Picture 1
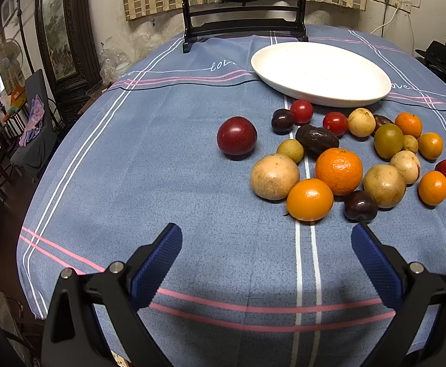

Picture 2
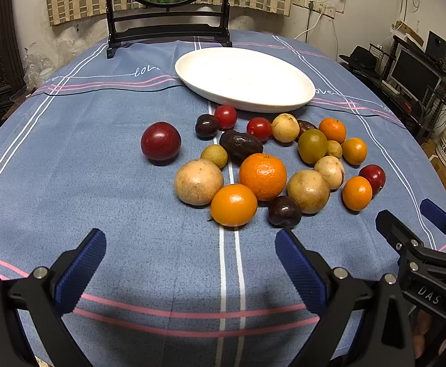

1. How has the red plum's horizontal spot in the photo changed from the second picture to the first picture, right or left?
right
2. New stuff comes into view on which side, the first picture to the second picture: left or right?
right
